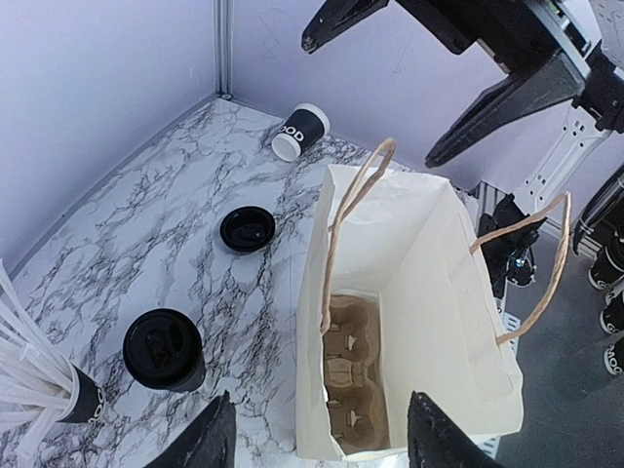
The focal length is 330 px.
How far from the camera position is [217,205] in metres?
0.569

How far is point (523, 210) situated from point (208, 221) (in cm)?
52.1

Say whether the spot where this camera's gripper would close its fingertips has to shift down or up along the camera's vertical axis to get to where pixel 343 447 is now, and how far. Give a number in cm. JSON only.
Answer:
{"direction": "down", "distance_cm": 18.5}

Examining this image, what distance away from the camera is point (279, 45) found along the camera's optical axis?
0.696 m

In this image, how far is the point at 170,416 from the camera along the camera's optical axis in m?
0.353

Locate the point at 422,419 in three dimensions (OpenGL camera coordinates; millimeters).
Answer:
(28, -48, -77)

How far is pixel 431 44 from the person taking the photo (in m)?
0.552

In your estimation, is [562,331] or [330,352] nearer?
[330,352]

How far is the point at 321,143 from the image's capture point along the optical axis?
710 mm

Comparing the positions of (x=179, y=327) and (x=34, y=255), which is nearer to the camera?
(x=179, y=327)

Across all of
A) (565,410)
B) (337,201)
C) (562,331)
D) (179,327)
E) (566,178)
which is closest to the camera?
(337,201)

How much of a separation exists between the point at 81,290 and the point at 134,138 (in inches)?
14.40

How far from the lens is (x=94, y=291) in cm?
43.6

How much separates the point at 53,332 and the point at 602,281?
107.0 centimetres

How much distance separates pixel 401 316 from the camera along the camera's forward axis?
1.170ft

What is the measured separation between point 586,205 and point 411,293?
0.633 metres

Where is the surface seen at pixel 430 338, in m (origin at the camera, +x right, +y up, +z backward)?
(0.104, -0.091, -0.285)

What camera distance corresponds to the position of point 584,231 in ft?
2.039

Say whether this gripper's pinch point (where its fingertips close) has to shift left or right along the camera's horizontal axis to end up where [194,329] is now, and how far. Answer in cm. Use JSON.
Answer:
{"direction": "left", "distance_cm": 13.1}

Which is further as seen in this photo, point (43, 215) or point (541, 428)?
point (43, 215)

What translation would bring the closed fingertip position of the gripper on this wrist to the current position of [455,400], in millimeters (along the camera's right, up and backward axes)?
(108, -73, -132)

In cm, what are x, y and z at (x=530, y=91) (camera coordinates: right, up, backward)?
(8.5, 6.0, -10.4)

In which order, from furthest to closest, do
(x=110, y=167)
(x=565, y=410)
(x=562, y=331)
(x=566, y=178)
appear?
(x=110, y=167), (x=562, y=331), (x=565, y=410), (x=566, y=178)

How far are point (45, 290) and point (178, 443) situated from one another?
0.552m

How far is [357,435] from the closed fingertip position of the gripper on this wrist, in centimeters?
31.8

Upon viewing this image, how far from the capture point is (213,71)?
77.0cm

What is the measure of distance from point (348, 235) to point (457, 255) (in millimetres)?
116
